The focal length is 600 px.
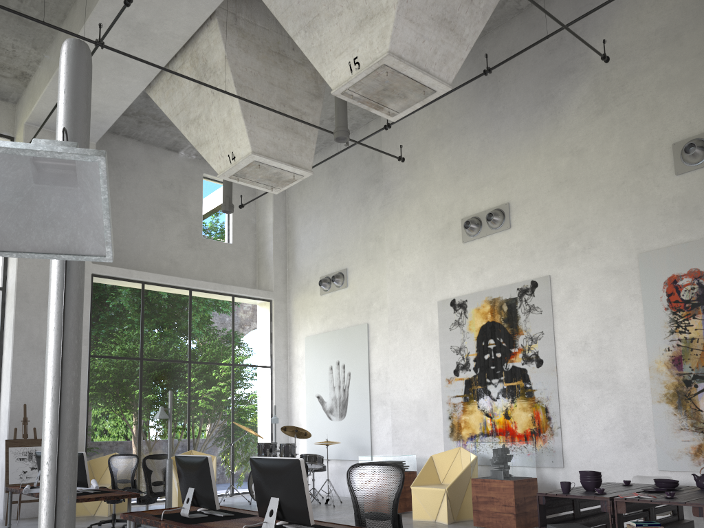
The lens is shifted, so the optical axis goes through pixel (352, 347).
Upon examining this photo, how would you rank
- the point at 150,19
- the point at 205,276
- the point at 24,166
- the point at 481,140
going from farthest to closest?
the point at 205,276
the point at 24,166
the point at 481,140
the point at 150,19

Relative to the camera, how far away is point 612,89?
906 centimetres

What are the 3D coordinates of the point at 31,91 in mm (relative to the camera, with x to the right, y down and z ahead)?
(-6333, -5072, 11923)

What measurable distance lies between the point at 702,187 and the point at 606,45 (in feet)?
9.37

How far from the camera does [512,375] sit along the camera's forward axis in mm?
10009

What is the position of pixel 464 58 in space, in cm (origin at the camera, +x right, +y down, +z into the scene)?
(147, -379, 791)

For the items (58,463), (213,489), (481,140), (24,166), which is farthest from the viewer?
(24,166)

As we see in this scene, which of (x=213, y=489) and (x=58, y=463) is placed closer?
(x=58, y=463)

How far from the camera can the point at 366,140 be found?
14.0 meters

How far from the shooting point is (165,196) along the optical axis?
14.9 metres

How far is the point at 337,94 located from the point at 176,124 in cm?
410

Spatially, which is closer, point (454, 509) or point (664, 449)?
point (664, 449)

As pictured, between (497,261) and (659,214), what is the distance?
2714 mm

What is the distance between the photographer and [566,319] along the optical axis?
9360mm

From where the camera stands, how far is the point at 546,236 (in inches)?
383

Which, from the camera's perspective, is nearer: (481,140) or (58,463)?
(58,463)

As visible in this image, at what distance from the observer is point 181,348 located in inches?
1283

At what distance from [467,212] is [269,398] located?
2627cm

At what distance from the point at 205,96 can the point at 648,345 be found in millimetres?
7915

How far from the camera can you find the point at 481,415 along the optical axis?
1043cm

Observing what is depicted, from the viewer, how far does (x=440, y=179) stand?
11.6m

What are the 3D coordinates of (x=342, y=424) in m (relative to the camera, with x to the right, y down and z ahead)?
(-0.21, 1.76, 13.89)

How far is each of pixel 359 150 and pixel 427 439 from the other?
7.08 meters
